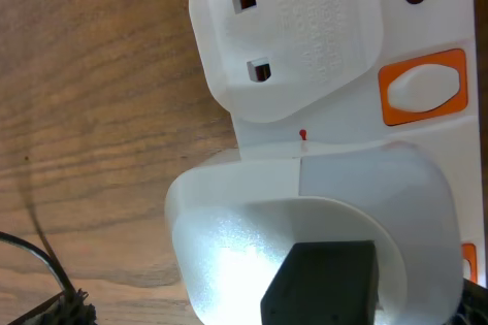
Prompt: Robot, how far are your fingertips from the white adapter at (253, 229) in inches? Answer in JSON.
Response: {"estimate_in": 1.3}

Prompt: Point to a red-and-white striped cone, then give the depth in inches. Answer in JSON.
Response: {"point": null, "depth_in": null}

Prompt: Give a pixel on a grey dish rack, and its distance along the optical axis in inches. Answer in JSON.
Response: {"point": null, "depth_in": null}

